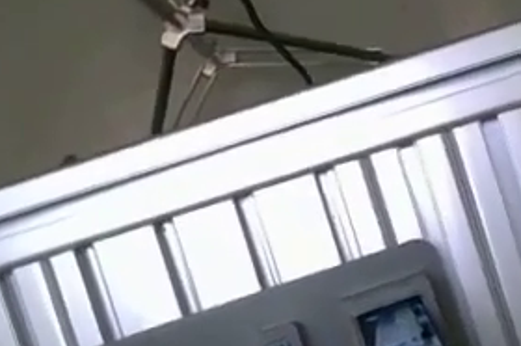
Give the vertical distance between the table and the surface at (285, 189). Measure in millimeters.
about 0 mm
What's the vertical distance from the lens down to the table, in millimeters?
about 340 mm
